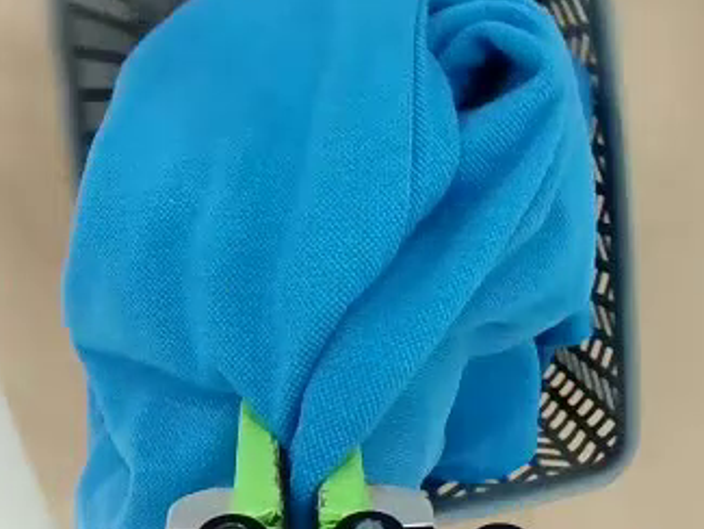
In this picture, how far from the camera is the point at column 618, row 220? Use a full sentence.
The z-distance from the camera to the point at column 618, row 220 is 318 millimeters.
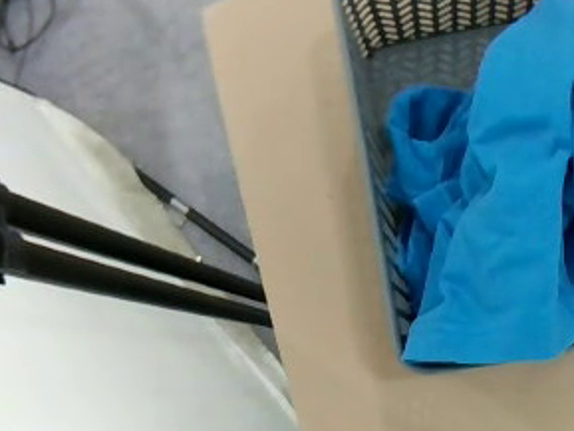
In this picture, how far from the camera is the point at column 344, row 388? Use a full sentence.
The z-distance from the camera to the point at column 344, row 388 is 584 millimeters.
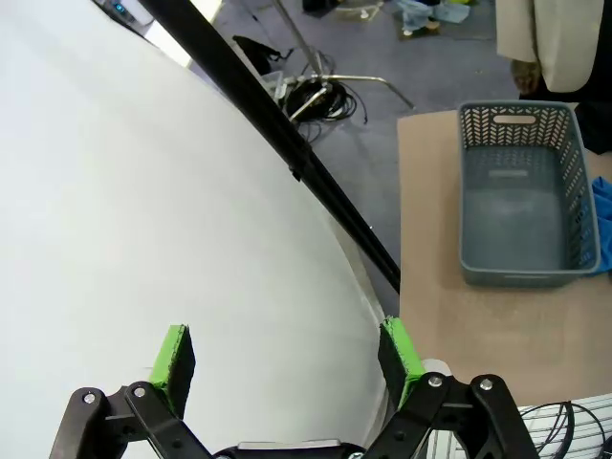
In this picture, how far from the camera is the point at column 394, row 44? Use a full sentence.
The z-distance from the camera to the point at column 394, row 44 is 2022 millimeters.
